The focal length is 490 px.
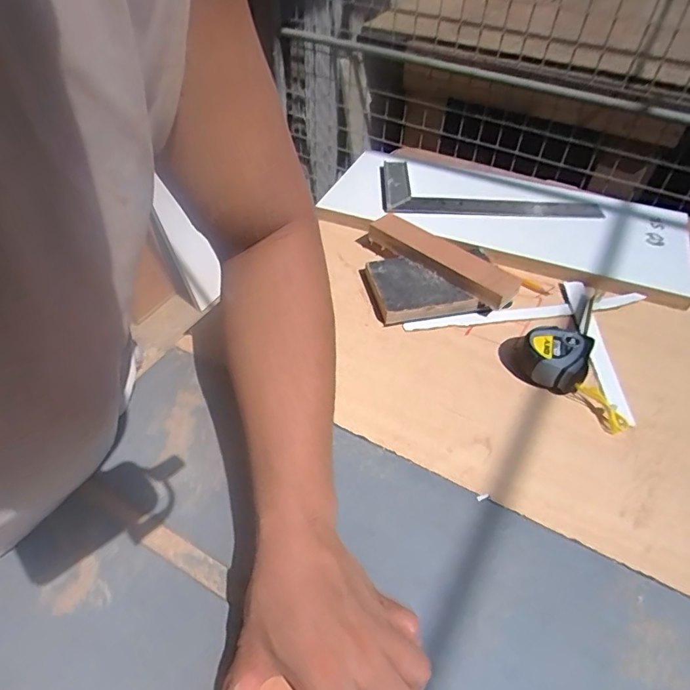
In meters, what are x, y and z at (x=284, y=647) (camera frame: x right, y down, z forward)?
(-0.035, 0.176, 0.288)

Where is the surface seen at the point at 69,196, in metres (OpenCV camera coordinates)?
(-0.125, -0.068, 0.224)

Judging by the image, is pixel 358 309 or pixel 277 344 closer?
pixel 277 344

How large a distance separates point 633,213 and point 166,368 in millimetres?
697

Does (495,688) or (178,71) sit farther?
(495,688)

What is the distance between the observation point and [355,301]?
59.5 cm

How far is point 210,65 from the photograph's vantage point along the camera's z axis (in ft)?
0.90

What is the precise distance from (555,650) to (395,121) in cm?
139.8

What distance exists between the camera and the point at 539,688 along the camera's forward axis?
12.90 inches

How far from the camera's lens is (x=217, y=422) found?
0.47m

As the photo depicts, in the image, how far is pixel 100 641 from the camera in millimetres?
343

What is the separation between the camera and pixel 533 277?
634 millimetres

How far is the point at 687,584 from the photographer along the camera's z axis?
0.38m

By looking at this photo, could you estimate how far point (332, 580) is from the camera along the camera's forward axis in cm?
31.3

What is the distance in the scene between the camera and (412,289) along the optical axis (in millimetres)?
589

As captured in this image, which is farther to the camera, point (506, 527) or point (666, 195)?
point (666, 195)

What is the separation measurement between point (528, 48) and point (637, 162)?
0.40 meters

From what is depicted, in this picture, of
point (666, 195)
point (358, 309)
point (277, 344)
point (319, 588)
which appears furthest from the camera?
point (666, 195)

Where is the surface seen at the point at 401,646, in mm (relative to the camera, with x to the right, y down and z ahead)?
(35, 187, 307)

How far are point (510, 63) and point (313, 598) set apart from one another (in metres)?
1.30

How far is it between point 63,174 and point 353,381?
0.34 m

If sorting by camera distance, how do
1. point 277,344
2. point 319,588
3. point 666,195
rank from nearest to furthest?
1. point 319,588
2. point 277,344
3. point 666,195

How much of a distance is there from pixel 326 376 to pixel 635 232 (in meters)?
0.57
